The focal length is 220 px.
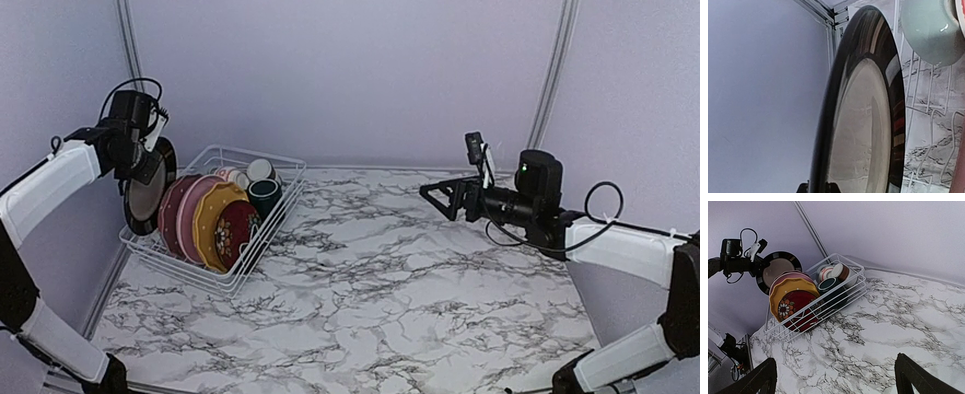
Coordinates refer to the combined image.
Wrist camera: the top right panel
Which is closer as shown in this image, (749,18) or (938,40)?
(938,40)

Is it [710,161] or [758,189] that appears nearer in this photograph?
[710,161]

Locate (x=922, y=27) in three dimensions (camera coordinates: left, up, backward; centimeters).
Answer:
(-11.1, 8.5, -25.2)

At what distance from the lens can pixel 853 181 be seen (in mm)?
152

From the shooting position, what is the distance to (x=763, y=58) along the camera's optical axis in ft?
1.104

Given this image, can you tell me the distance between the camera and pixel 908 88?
1.122ft

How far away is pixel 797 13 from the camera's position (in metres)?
0.431

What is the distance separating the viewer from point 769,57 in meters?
0.349

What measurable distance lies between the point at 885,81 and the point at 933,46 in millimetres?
111

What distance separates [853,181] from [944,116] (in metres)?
0.215

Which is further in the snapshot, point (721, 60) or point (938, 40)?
point (721, 60)

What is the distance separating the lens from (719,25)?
27.0cm

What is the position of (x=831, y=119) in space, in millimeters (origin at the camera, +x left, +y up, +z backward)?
(1, -7, -68)

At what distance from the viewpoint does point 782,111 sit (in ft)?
1.162

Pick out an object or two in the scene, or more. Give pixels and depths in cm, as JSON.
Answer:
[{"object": "pale green bowl", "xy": [930, 24], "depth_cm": 24.3}]

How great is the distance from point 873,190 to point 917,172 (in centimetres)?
15.2

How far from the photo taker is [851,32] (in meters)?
0.090

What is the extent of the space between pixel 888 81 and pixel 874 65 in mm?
42
